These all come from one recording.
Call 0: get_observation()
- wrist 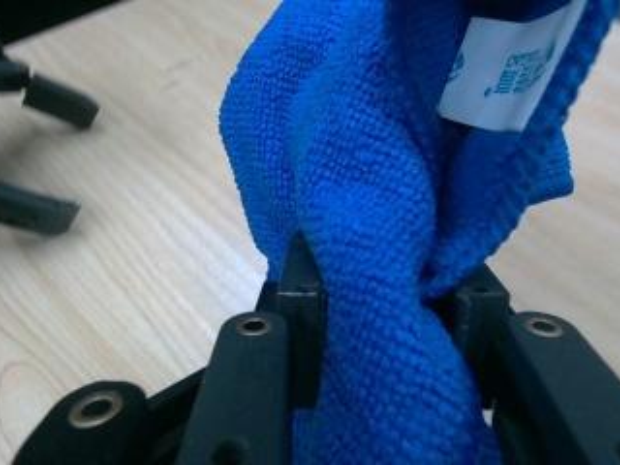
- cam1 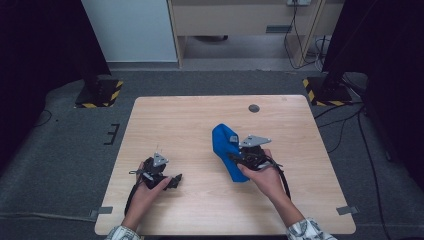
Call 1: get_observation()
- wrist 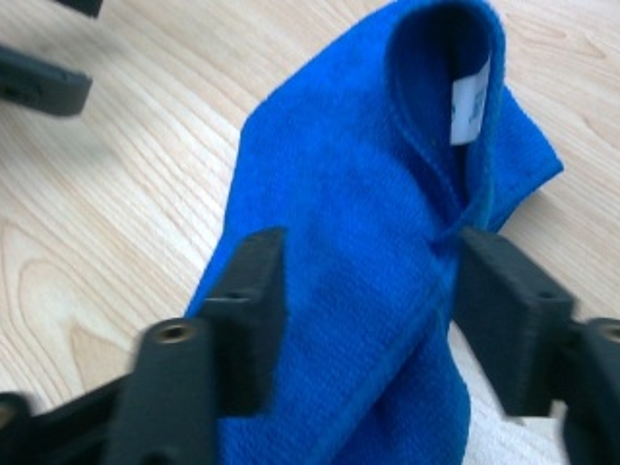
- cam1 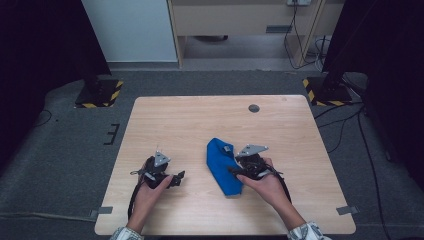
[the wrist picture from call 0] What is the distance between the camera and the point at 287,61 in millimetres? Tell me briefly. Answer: Maybe 101 mm.
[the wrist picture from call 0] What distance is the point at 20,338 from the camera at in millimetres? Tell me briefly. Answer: Roughly 208 mm.
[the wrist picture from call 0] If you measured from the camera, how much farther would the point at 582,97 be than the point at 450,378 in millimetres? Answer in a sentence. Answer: The gap is 207 mm.
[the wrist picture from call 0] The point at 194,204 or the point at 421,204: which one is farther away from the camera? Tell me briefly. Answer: Farther: the point at 194,204
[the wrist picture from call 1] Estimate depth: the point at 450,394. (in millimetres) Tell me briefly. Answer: 103 mm, roughly.
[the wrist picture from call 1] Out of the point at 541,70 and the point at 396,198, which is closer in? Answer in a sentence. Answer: The nearer one is the point at 396,198.
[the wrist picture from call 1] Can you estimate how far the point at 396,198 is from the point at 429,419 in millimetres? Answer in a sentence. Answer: The distance is about 70 mm.
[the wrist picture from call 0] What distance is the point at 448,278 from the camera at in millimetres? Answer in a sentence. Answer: Its depth is about 79 mm.
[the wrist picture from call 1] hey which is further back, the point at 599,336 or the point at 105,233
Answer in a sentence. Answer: The point at 105,233, it's more distant.
